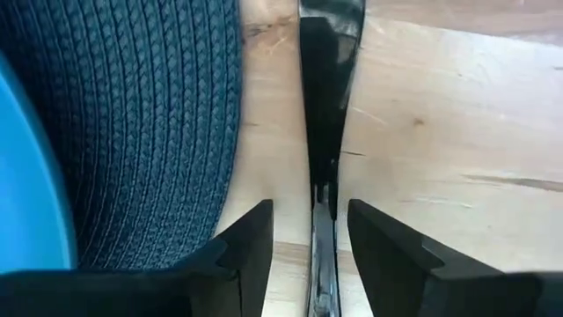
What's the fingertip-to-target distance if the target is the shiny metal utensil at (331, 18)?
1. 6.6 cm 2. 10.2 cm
1.
